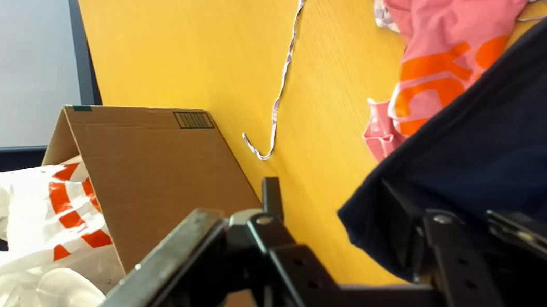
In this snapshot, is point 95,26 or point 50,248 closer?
point 50,248

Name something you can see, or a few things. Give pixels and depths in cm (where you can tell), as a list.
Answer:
- cardboard box (156,182): 52.9 cm
- yellow table (193,52): 75.7 cm
- white bag (36,266): 42.6 cm
- loose cord (275,106)

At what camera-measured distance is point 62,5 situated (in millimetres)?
2700

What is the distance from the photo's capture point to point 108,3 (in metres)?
0.995

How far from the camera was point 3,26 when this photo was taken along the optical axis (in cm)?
233.2

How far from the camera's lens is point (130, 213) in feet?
1.561

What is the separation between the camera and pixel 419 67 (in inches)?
15.61

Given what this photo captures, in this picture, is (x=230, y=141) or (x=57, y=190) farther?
(x=230, y=141)

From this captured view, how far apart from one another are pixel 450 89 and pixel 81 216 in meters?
0.456

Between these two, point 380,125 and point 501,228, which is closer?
point 501,228

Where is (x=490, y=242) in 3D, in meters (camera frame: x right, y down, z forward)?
(0.069, 0.029, 0.123)

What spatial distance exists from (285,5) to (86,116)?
33.6cm

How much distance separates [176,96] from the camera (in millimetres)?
803

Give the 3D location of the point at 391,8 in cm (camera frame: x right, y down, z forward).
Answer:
(13.6, -16.7, 44.7)

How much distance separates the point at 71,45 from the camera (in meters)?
2.625

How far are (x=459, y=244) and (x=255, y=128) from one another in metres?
0.547

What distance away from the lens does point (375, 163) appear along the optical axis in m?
0.503

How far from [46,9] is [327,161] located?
279.6 cm
